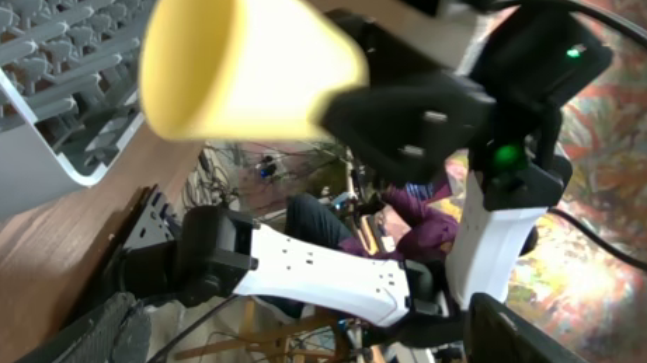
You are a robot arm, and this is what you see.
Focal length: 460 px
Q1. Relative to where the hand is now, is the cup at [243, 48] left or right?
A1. Left

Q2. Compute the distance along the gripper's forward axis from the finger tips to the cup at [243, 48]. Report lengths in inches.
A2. 3.5 in

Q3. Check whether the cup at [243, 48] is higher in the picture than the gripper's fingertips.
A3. Yes

